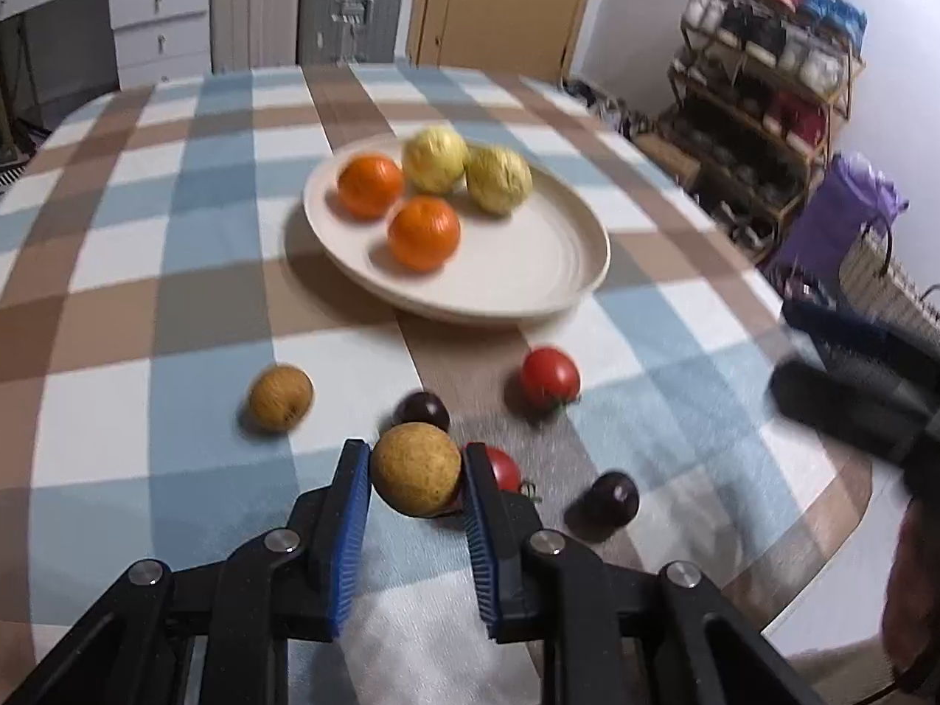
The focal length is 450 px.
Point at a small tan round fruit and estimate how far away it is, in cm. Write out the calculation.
Position in the image: (416, 466)
Edge pixels: (406, 514), (424, 423)
Apparent span = √((424 − 406)² + (514 − 423)²) = 93 px
Real span ≈ 2.5 cm
Depth = focal length × real span / apparent span = 450 × 2.5 / 93 = 12.1 cm
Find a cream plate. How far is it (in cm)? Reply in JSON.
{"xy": [522, 266], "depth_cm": 28.3}
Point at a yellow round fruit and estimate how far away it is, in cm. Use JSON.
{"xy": [432, 156], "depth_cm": 28.8}
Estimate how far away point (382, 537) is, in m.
0.166
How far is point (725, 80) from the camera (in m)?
1.176
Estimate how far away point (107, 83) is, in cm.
144.2
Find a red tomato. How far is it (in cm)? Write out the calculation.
Position in the image: (551, 379)
Edge pixels: (538, 348), (560, 406)
Apparent span = √((560 − 538)² + (406 − 348)²) = 62 px
Real span ≈ 2.9 cm
Depth = focal length × real span / apparent span = 450 × 2.9 / 62 = 21.0 cm
